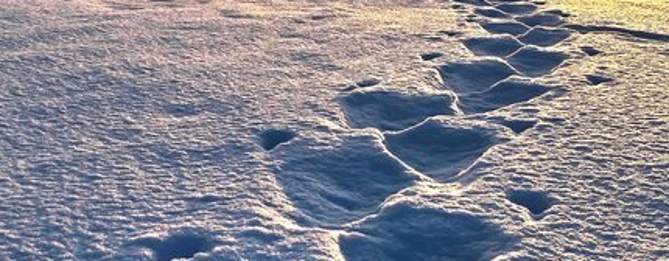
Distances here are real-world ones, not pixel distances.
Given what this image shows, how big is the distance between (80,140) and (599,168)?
133 centimetres

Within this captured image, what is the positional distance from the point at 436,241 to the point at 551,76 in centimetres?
179

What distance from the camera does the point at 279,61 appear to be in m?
3.37

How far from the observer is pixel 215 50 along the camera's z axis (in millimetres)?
3495

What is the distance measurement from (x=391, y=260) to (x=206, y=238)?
35 centimetres

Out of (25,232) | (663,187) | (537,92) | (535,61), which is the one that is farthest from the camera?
(535,61)

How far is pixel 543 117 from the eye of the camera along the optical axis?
8.59ft

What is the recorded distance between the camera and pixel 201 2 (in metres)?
5.16

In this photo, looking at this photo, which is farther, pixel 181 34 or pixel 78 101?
pixel 181 34

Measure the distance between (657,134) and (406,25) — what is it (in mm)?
2257

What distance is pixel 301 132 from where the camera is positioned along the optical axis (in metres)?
2.32

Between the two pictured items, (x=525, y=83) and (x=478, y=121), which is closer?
(x=478, y=121)

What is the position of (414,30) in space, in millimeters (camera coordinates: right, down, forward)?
(421, -553, 4426)

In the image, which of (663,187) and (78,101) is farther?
(78,101)

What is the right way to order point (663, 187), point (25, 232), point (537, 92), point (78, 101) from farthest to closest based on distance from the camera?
point (537, 92) > point (78, 101) > point (663, 187) > point (25, 232)

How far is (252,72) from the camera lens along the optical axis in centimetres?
311

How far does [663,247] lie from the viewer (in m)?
1.66

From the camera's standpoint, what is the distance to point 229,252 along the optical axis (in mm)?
1474

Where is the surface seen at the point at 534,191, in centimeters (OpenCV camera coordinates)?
(44, 13, 192)

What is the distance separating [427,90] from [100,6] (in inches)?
96.1

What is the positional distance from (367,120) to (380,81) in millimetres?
516

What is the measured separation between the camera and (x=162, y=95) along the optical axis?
2.64 meters

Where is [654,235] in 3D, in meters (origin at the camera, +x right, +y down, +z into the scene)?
(0.62, 0.20, 1.72)
